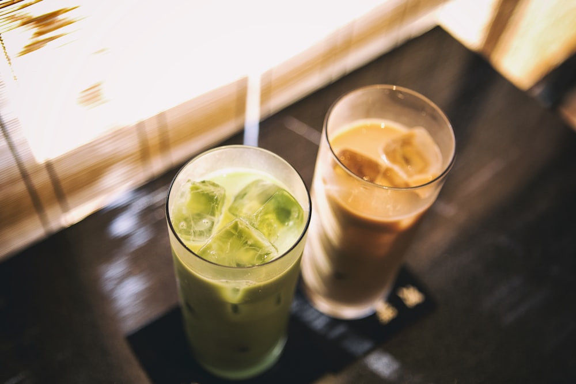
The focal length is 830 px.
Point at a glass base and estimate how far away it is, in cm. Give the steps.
Pixel: (336, 307)
Endpoints: (304, 293), (371, 314)
Apparent size = sqrt((371 - 304)**2 + (314 - 293)**2) = 70 px
Actual size ~ 4.3 cm
Depth = focal length * actual size / apparent size = 830 * 4.3 / 70 = 51.0 cm
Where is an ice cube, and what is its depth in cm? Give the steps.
Pixel: (238, 246)
Endpoints: (202, 246), (275, 247)
Apparent size = sqrt((275 - 202)**2 + (247 - 246)**2) = 73 px
Actual size ~ 3.6 cm
Depth = focal length * actual size / apparent size = 830 * 3.6 / 73 = 40.9 cm
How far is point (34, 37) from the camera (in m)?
0.42
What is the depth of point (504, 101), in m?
0.63
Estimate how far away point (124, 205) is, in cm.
53.4
